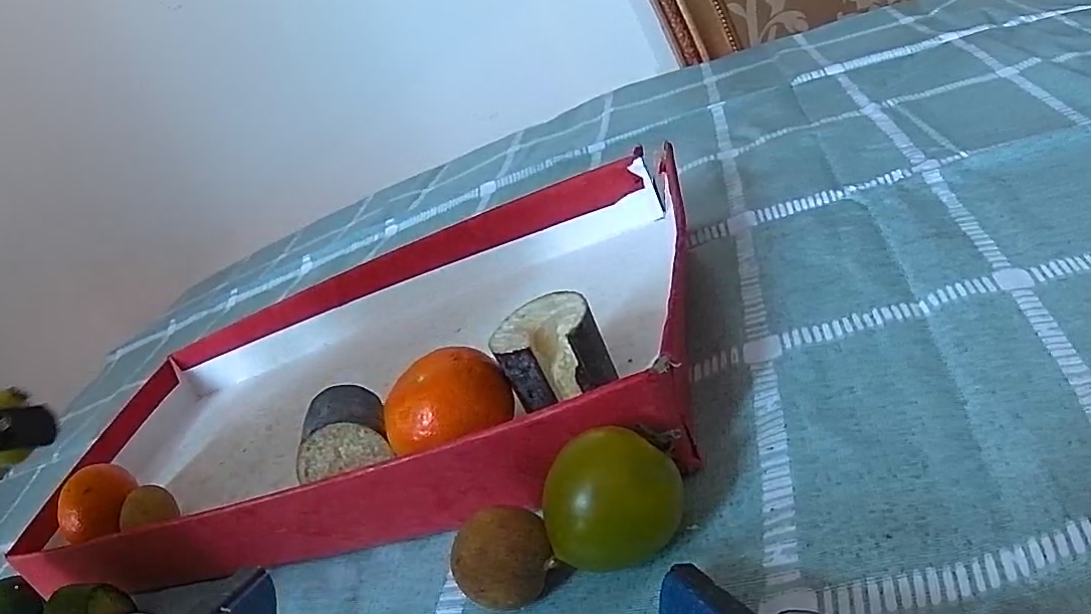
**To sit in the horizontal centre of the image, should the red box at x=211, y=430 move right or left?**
Right.

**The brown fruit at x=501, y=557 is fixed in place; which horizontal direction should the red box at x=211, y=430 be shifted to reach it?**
Right.

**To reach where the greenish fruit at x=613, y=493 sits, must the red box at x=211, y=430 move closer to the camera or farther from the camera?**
Closer.

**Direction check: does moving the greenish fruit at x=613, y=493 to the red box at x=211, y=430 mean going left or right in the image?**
Left.

